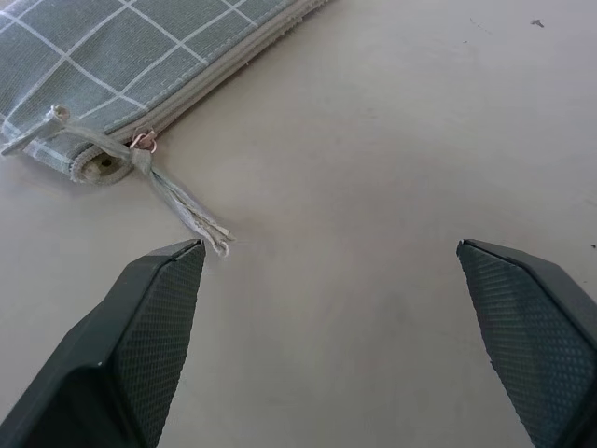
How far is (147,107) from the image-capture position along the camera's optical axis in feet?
0.523

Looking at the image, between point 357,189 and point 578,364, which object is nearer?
point 578,364

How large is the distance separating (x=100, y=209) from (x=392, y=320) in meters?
0.110

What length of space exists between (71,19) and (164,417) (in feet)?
0.680

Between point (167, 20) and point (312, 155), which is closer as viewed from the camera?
point (312, 155)

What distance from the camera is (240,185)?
0.467 ft

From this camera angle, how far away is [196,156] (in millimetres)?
150

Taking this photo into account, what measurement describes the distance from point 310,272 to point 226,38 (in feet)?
0.431

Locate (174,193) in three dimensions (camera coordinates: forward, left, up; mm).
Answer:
(140, 47, 13)

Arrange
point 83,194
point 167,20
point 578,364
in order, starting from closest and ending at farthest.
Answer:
point 578,364, point 83,194, point 167,20

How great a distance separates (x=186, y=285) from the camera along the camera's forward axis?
8.7 centimetres

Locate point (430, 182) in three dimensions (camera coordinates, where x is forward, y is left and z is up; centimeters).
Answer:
(14.2, -5.0, 1.7)

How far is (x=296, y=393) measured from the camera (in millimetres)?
90

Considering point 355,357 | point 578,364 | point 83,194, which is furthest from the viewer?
point 83,194

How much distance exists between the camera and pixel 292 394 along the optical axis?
0.295 ft

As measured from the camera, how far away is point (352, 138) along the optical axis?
0.156 meters

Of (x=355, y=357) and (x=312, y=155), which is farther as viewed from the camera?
(x=312, y=155)

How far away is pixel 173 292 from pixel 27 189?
0.347 ft

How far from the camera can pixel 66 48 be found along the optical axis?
0.182m

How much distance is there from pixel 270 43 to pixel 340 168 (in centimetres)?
9.0

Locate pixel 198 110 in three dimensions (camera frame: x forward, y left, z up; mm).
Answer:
(166, 46, 52)

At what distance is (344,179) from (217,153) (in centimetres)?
5.2

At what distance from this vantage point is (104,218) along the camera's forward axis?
0.438 feet
